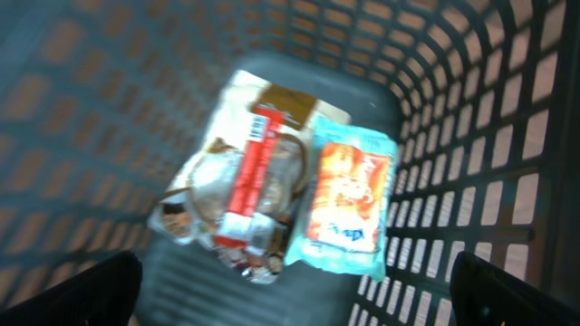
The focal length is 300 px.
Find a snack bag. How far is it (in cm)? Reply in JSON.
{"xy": [337, 240], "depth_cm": 21.7}
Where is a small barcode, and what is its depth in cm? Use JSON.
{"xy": [260, 120], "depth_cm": 33.7}
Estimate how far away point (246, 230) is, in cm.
30.5
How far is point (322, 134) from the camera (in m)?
0.260
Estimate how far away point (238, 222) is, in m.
0.305
